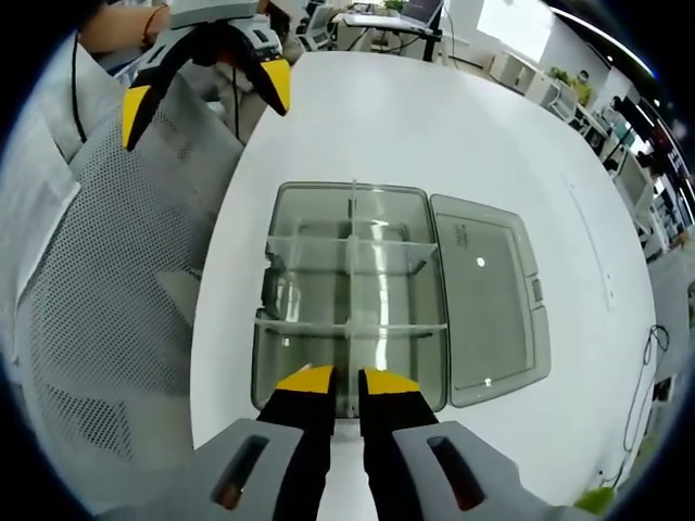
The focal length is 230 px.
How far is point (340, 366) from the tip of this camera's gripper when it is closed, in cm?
3.9

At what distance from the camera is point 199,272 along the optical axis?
198mm

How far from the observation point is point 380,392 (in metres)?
0.083

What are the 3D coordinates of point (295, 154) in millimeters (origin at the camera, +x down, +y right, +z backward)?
(-133, -63, -247)

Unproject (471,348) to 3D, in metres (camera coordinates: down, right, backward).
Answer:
(0.061, 0.091, -0.144)

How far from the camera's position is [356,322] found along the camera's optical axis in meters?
0.172

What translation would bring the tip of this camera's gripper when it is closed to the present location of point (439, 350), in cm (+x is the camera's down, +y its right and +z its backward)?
(-0.7, 5.5, -0.9)

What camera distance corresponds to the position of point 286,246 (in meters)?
0.148

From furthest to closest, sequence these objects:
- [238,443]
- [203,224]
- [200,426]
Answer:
[203,224]
[200,426]
[238,443]

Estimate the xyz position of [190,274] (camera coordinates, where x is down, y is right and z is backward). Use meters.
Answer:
(0.008, -0.158, -0.191)

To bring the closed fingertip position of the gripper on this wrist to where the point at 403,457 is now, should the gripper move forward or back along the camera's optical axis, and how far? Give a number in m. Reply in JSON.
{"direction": "back", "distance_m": 0.082}

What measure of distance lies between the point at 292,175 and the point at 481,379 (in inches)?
10.32

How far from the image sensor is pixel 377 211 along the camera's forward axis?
0.193 meters

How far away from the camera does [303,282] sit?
0.185 meters

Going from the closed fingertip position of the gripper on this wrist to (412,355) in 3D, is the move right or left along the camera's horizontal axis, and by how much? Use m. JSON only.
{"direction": "right", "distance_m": 0.045}

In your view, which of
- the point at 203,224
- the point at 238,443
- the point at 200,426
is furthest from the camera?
the point at 203,224

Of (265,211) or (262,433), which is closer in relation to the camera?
(262,433)

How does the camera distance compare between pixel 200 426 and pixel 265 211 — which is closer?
pixel 200 426

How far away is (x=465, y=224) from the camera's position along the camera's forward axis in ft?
0.604

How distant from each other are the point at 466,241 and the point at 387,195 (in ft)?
0.257

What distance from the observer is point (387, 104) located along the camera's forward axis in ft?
1.010

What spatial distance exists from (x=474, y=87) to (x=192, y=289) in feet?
2.421

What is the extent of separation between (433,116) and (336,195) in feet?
0.899

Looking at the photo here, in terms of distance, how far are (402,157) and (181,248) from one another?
0.875ft

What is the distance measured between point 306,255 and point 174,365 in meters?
0.160

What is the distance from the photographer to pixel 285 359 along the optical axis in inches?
6.33
